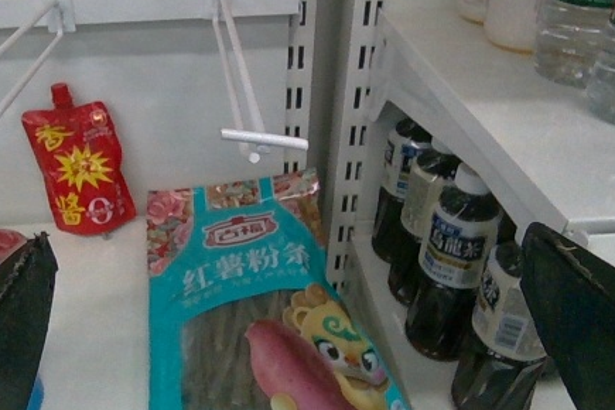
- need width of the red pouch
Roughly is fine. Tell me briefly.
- 9cm wide.
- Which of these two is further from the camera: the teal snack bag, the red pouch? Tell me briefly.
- The farther one is the red pouch.
